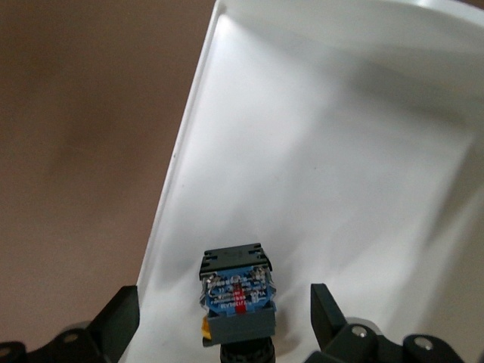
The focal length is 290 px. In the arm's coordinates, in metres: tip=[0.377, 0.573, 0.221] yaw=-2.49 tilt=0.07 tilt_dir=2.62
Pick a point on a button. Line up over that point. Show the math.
Button: pixel (235, 294)
Where the gripper would land: (224, 289)
Offset right in the image ≈ 0.006 m
Offset up in the image ≈ 0.004 m
Image right, in the arm's axes = (cos(yaw), sin(yaw)) = (cos(-2.49), sin(-2.49)) = (-0.795, -0.606)
Image up, in the arm's axes = (-sin(yaw), cos(yaw)) = (0.606, -0.795)
Move = offset right · image right + offset up · image up = 0.006 · (-0.795, -0.606) + 0.004 · (0.606, -0.795) = (-0.002, -0.007) m
New position = tip + move = (0.377, 0.573) + (-0.002, -0.007) = (0.375, 0.566) m
Length of the move = √((-0.002)² + (-0.007)²) = 0.007 m
Lined up before moving (within 0.02 m)? 0.007 < 0.02, so yes
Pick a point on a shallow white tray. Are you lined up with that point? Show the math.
Shallow white tray: pixel (325, 151)
Where the gripper would land: (224, 289)
Offset right in the image ≈ 0.061 m
Offset up in the image ≈ 0.075 m
Image right, in the arm's axes = (cos(yaw), sin(yaw)) = (cos(-2.49), sin(-2.49)) = (-0.795, -0.606)
Image up, in the arm's axes = (-sin(yaw), cos(yaw)) = (0.606, -0.795)
Move = offset right · image right + offset up · image up = 0.061 · (-0.795, -0.606) + 0.075 · (0.606, -0.795) = (-0.003, -0.097) m
New position = tip + move = (0.377, 0.573) + (-0.003, -0.097) = (0.374, 0.476) m
Length of the move = √((-0.003)² + (-0.097)²) = 0.097 m
Lined up (within 0.02 m)? 0.097 ≥ 0.02, so no
